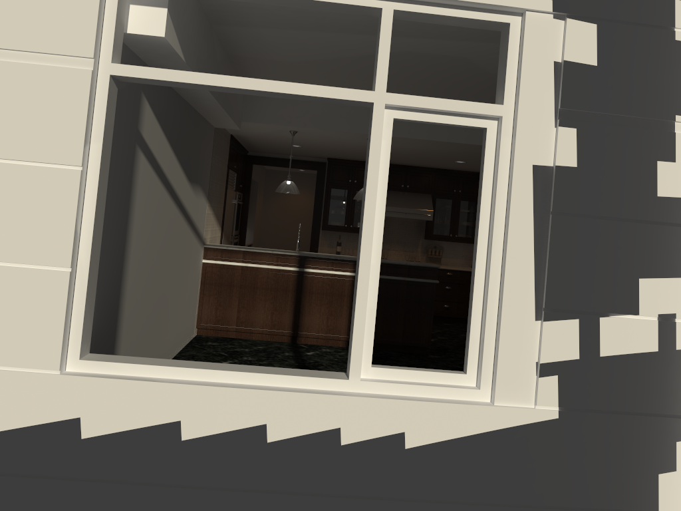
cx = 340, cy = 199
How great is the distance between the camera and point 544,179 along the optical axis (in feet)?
10.8

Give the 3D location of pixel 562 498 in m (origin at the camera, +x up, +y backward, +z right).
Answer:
(-1.63, -3.21, 1.21)

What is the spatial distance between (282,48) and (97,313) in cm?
278

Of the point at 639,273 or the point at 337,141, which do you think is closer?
the point at 639,273

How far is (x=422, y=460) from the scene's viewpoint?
3155 mm

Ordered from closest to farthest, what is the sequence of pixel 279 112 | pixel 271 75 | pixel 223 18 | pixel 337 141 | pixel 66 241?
pixel 66 241 < pixel 223 18 < pixel 271 75 < pixel 279 112 < pixel 337 141

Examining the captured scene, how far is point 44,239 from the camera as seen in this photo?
10.0ft

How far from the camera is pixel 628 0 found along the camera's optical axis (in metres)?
3.33

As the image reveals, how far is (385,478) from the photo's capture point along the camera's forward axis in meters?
3.14

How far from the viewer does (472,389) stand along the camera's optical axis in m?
3.27

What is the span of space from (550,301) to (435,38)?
2.29 meters

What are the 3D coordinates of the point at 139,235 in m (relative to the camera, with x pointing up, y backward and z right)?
(-0.27, -4.35, -1.49)

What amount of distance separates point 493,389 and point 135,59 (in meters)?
3.03

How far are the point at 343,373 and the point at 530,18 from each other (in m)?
2.27

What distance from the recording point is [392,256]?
10.4 m

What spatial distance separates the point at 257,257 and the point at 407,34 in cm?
353

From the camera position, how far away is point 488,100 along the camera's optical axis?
21.3 feet

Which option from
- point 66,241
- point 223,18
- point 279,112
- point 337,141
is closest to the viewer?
point 66,241

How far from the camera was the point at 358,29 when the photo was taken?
14.9 feet

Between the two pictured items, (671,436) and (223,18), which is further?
(223,18)

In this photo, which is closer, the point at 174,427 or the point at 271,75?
the point at 174,427

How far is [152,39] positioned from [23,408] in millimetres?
2152

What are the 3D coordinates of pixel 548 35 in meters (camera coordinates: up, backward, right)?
(0.93, -3.31, 1.17)
